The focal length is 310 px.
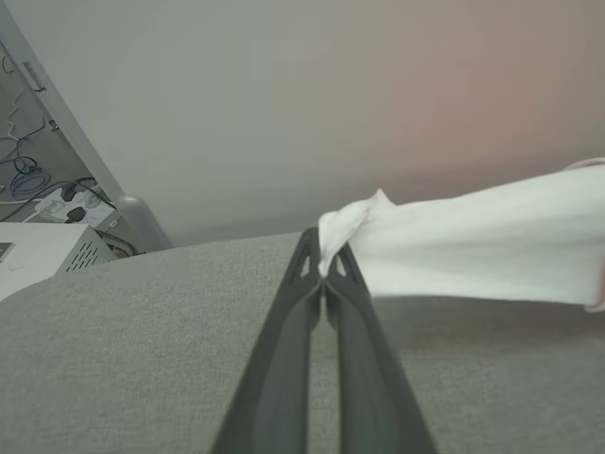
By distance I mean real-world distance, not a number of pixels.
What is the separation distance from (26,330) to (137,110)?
271mm

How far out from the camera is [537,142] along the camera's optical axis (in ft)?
1.473

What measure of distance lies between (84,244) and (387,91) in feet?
1.897

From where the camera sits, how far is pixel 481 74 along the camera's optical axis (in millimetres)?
370

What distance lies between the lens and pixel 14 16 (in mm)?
297

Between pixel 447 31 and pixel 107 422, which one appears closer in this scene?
pixel 107 422

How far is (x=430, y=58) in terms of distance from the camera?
35.2 centimetres

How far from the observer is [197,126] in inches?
15.93

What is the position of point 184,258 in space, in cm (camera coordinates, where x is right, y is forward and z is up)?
(-10.5, 27.7, -2.8)

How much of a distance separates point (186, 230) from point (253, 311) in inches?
14.98

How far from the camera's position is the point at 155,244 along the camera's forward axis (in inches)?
22.25

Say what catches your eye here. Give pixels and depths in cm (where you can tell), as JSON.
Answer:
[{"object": "slanted frame post", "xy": [66, 126], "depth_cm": 39.5}, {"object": "garment", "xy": [538, 246]}]

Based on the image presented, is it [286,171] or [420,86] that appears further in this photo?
[286,171]

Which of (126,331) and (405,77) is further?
(405,77)

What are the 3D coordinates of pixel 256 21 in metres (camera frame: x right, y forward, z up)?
(-0.048, 0.314, 0.217)

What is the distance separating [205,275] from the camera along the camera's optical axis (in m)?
0.256

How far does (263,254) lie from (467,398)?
0.177 metres

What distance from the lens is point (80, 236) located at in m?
0.558
